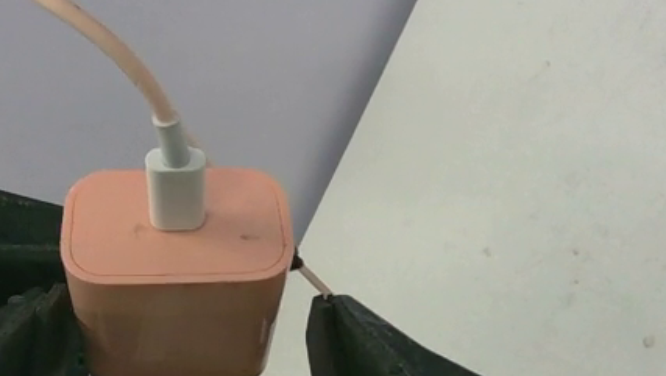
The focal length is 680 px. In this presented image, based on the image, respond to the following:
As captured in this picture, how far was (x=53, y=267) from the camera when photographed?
15.1cm

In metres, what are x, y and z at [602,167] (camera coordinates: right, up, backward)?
(0.179, 0.013, -0.501)

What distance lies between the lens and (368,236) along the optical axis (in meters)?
0.658

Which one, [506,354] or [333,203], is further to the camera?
[333,203]

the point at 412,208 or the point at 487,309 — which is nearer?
the point at 487,309

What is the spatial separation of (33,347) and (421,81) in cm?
59.5

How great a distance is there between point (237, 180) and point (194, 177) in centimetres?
1.7

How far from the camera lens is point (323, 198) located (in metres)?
0.732

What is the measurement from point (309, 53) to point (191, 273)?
1.981 ft

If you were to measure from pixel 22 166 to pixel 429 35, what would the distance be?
0.407 m

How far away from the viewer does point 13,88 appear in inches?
21.91

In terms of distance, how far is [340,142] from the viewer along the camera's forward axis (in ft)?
2.464

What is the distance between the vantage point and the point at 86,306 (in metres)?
0.118

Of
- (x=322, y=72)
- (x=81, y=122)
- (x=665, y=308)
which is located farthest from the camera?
(x=322, y=72)

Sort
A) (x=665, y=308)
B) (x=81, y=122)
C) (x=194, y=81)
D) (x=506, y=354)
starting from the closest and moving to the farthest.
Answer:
(x=665, y=308)
(x=506, y=354)
(x=81, y=122)
(x=194, y=81)

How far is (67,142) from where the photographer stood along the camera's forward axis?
0.594m

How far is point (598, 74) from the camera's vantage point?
53.2 cm

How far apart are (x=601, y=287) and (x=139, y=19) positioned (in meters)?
0.427

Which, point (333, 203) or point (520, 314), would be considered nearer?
point (520, 314)

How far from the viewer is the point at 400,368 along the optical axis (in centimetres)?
9.7

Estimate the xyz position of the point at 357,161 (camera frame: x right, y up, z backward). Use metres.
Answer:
(0.022, 0.026, -0.708)

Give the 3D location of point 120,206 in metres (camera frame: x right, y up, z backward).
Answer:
(-0.040, -0.003, -0.123)

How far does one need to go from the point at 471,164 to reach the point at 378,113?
14.8 centimetres
